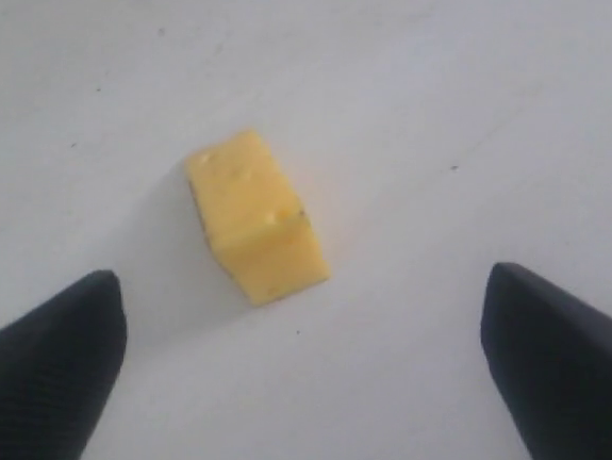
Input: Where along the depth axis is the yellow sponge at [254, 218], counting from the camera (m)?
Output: 0.176 m
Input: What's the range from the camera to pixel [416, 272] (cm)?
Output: 21.1 cm
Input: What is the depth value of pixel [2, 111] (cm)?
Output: 24.3 cm
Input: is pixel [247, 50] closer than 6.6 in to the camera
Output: no
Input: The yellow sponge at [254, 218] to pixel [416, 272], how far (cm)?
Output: 7.4 cm
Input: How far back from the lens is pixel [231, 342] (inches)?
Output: 8.3 in
